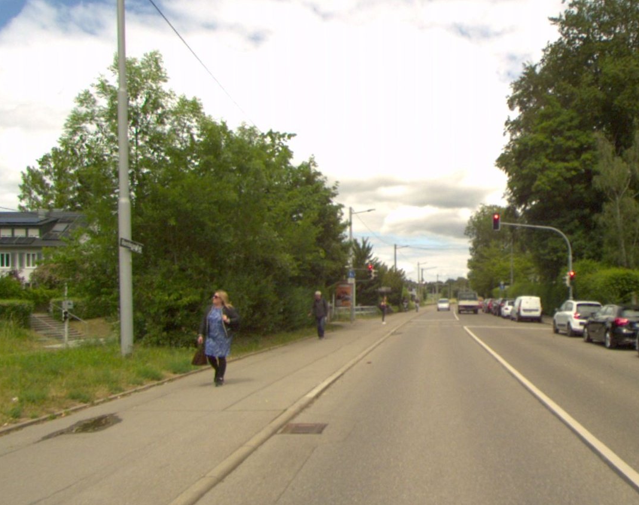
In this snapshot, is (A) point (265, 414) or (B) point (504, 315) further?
(B) point (504, 315)

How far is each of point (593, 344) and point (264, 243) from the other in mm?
12403

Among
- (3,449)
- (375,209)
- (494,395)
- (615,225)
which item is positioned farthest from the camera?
(375,209)

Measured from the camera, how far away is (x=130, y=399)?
9.30 metres

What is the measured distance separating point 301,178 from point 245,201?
1002 cm

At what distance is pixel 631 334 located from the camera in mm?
14700

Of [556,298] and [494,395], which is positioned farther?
[556,298]

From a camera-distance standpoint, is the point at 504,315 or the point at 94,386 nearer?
the point at 94,386

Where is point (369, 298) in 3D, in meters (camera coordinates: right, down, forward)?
(4.71, 4.00, 47.65)

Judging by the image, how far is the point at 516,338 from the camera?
66.7ft

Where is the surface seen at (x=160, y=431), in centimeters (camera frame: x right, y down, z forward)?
(-193, 228, 721)

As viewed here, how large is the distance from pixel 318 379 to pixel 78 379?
13.9ft

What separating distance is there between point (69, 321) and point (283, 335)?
27.0 m

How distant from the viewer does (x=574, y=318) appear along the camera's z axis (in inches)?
810

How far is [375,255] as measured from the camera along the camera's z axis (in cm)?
4916

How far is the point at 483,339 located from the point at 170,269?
38.2 ft

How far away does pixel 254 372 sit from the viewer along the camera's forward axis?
12.5 m

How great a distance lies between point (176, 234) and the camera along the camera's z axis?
626 inches

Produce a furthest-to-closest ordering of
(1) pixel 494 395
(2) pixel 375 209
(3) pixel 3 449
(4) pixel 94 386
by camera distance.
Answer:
(2) pixel 375 209 > (4) pixel 94 386 > (1) pixel 494 395 > (3) pixel 3 449

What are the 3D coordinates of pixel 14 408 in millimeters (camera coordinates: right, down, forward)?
(-3908, 2095, 7960)

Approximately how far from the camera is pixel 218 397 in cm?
944

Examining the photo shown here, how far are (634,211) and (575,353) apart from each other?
20.7 metres

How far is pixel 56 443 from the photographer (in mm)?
6916
